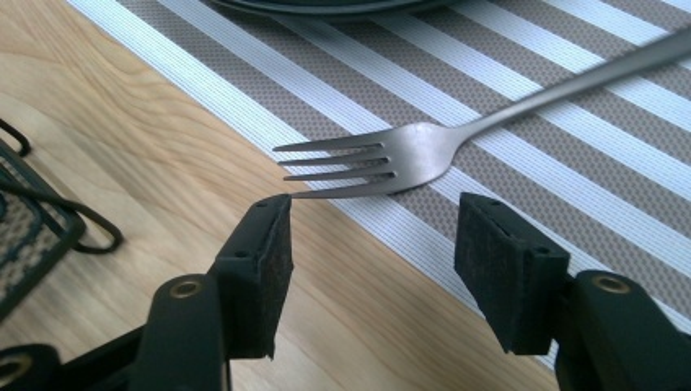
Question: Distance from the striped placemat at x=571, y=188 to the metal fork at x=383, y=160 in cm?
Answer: Somewhere around 6.4 centimetres.

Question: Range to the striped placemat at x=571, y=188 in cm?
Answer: It's roughly 11.9 centimetres from the lens.

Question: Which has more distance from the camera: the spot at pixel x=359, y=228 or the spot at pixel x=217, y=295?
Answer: The spot at pixel x=359, y=228 is further.

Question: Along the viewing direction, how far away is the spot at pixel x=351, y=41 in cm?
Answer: The depth is 14.4 centimetres.

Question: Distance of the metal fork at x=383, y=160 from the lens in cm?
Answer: Roughly 12.8 centimetres.

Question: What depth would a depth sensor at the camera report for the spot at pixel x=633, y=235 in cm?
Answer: The spot at pixel x=633, y=235 sits about 11.3 centimetres away.

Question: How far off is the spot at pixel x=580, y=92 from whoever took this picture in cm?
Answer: I'd estimate 12.7 centimetres.

